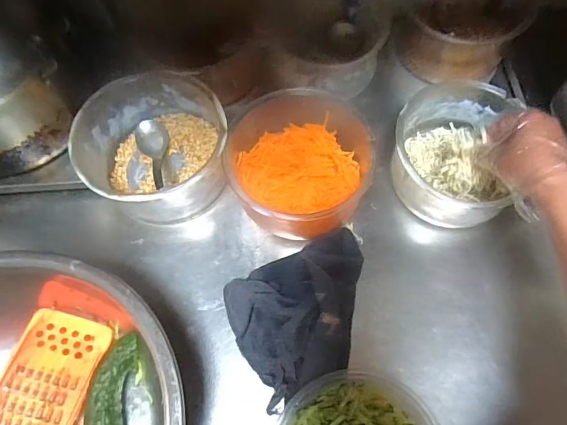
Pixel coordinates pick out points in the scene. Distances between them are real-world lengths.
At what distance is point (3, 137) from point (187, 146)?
0.20 meters

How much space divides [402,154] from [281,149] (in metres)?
0.16

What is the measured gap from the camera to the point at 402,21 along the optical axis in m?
0.59

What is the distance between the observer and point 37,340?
18.54 inches

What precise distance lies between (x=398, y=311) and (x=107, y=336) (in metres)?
0.34

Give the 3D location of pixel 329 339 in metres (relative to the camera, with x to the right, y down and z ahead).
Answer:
(0.051, 0.140, 0.454)

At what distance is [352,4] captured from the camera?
0.65m

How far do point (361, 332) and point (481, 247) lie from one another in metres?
0.20

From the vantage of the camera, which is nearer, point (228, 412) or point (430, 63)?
point (228, 412)

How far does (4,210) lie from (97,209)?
0.13m

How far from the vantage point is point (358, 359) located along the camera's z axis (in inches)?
18.59

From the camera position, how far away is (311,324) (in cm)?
46.0

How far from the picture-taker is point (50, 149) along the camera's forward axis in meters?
0.54

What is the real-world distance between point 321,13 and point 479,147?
0.34 m

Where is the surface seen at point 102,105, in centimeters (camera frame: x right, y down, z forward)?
(-22.0, -13.1, 53.1)

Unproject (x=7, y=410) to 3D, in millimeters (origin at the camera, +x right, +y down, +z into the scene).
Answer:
(-279, 201, 440)

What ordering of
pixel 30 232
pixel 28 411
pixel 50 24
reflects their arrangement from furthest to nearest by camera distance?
pixel 30 232 > pixel 50 24 > pixel 28 411

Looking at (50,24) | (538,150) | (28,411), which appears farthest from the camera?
(50,24)

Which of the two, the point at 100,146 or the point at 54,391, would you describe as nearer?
the point at 54,391

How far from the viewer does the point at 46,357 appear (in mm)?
465

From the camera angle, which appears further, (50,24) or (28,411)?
(50,24)

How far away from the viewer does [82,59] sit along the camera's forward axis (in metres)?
0.54

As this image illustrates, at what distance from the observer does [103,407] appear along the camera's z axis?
435mm
